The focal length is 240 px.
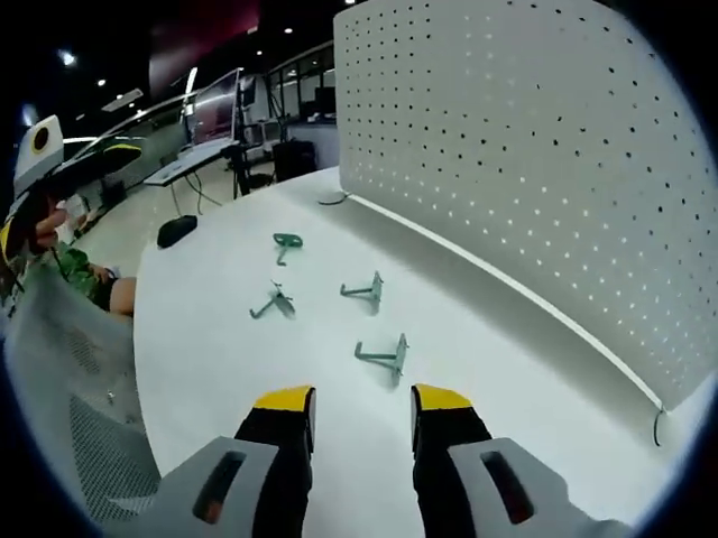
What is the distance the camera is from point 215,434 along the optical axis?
0.426 feet

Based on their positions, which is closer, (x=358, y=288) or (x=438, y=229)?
(x=358, y=288)

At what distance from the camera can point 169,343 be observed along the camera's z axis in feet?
0.62

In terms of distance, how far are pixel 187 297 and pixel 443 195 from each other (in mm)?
353

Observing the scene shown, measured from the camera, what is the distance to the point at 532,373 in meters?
0.16

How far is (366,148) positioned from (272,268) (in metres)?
0.23

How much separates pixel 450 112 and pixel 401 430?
12.22 inches

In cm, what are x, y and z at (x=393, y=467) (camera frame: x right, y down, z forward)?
(2.1, 13.0, 12.1)

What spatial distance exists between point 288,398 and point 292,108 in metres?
5.80

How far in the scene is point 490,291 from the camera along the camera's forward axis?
0.24m

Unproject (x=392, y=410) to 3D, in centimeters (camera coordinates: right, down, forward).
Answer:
(2.2, 10.0, 15.6)

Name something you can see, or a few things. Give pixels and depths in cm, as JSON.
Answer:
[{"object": "loose hook", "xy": [384, 356], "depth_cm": 18.5}]

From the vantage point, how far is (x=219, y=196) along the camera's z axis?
2611 mm

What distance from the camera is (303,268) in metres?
0.28

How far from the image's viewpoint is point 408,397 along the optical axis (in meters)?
0.16

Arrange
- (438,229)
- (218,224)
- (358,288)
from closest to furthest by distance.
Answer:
(358,288) → (438,229) → (218,224)

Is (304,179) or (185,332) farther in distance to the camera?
(304,179)

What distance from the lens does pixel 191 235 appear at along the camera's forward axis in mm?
362
